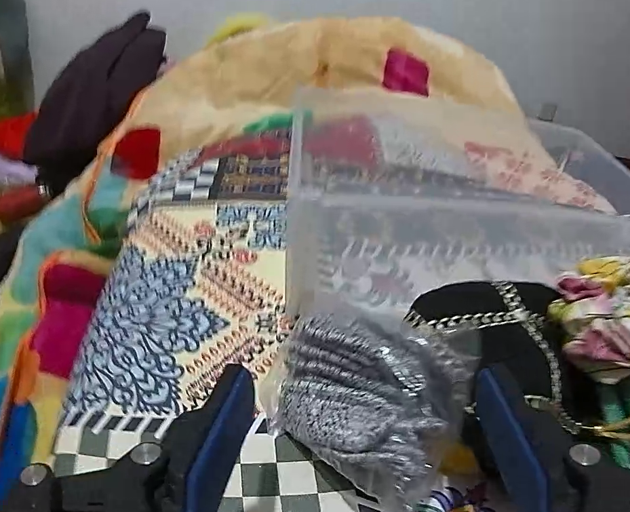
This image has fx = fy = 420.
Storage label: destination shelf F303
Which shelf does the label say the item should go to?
The label says it should go to shelf F303.
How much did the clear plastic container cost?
Can't tell from the photo.
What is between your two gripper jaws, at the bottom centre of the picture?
A grey fabric item in clear plastic.
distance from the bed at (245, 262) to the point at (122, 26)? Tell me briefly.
Estimated: 86 cm.
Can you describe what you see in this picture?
Your gripper's two jaws are around a grey knitted-looking item in clear plastic, in front of a clear plastic container, with colourful patterned fabrics spread out behind.
